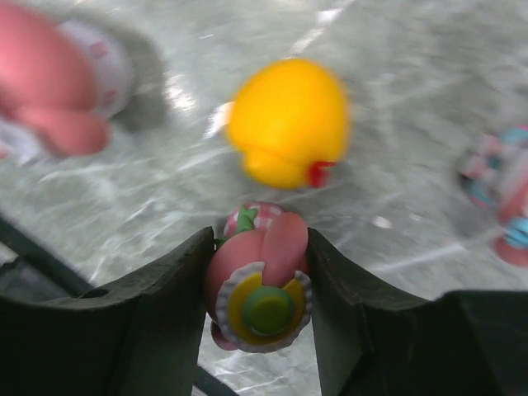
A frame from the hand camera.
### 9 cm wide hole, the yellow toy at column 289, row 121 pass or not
Yes

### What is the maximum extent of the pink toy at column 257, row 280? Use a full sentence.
Measured end to end, the pink toy at column 257, row 280 is approximately 6.2 cm.

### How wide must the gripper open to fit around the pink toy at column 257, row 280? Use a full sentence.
The breadth of the pink toy at column 257, row 280 is about 3.6 cm.

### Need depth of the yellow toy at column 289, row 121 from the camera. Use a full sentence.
The distance between the camera and the yellow toy at column 289, row 121 comes out to 8.6 cm.

